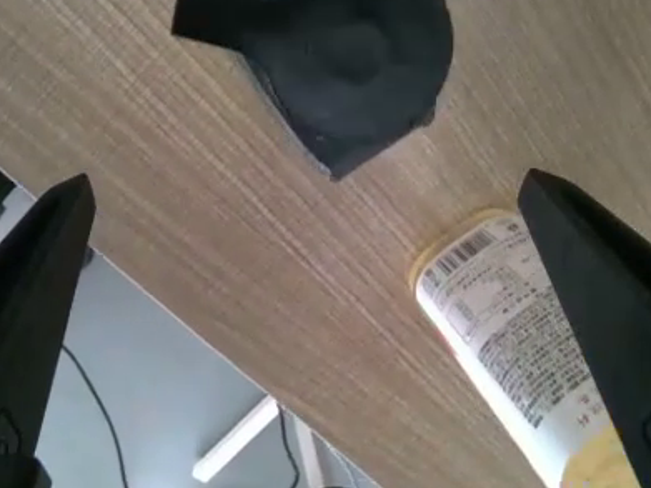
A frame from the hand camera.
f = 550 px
what depth is the pale tube at (513,345) at
I need it in cm.
Answer: 18.6 cm.
How far is the surface at (218,217) from me, looking through this camera? I need it in cm.
Answer: 23.5 cm.
Can you tell how far the surface at (80,443) is from the camera? I need it in cm.
Answer: 114.2 cm.
What's the depth to the surface at (200,455)? I need it in cm.
Answer: 122.8 cm.
How far from the camera would you say the surface at (407,422) is? I need it in cm.
Answer: 29.8 cm.
please estimate depth for the surface at (180,445)
I need it in cm.
Answer: 120.8 cm.
Estimate depth: the surface at (12,432). I need it in cm.
Answer: 7.8 cm.
